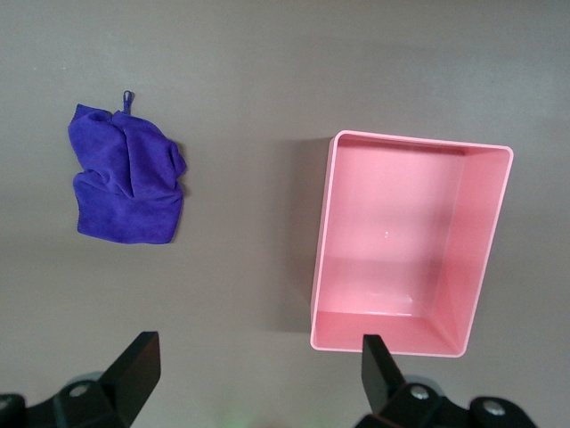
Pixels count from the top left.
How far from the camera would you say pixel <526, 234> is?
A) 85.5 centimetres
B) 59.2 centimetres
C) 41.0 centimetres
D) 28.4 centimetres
B) 59.2 centimetres

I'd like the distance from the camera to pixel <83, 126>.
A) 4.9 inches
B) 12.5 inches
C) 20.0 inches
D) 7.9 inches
C) 20.0 inches

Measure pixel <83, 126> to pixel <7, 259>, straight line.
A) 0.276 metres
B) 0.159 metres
A) 0.276 metres

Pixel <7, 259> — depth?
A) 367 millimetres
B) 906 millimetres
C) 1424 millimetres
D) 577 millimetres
D) 577 millimetres

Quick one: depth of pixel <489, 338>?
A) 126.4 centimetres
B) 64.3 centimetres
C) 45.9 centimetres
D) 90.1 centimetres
B) 64.3 centimetres

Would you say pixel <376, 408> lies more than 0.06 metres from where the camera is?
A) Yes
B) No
A) Yes

